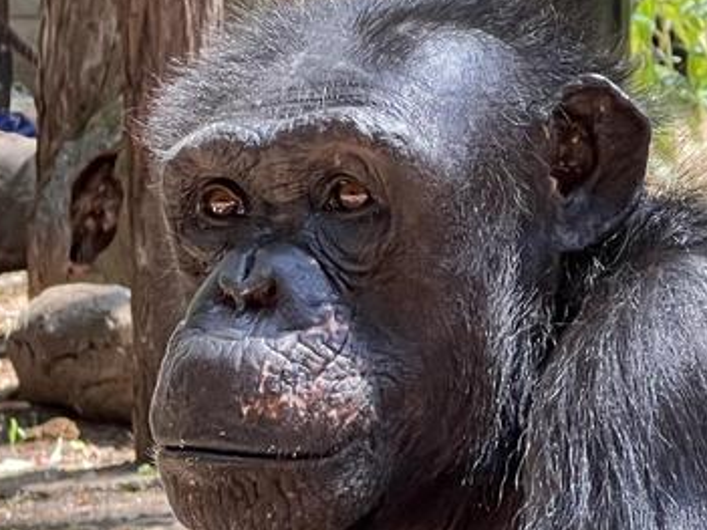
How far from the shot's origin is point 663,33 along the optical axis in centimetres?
845

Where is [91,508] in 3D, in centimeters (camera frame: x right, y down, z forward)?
(-76, 71, 645)

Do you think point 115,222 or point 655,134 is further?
point 115,222

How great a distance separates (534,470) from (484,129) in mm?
518

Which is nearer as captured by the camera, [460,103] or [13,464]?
[460,103]

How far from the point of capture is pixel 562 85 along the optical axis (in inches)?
124

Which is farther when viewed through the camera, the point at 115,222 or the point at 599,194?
the point at 115,222

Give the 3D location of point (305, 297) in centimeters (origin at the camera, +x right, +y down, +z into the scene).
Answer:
(-6, 4, 287)

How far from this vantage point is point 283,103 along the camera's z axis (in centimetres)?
308

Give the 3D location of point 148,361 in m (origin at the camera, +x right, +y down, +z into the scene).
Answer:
(-0.57, 0.27, 6.14)

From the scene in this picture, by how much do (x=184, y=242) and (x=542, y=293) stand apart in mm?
505

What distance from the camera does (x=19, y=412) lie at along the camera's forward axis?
7754 mm

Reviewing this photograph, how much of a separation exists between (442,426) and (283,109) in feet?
1.59

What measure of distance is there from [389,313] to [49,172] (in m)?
5.37

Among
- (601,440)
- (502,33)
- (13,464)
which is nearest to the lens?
(601,440)

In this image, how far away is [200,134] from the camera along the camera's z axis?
306 centimetres

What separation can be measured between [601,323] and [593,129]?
37 centimetres

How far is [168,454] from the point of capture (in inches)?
113

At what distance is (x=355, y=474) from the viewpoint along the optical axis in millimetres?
2896

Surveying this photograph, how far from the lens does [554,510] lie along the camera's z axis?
9.01 ft

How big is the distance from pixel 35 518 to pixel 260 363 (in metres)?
3.73

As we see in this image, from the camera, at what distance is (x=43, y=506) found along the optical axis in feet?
21.4

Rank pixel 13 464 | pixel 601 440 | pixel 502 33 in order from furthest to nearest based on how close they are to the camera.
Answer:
pixel 13 464 > pixel 502 33 > pixel 601 440
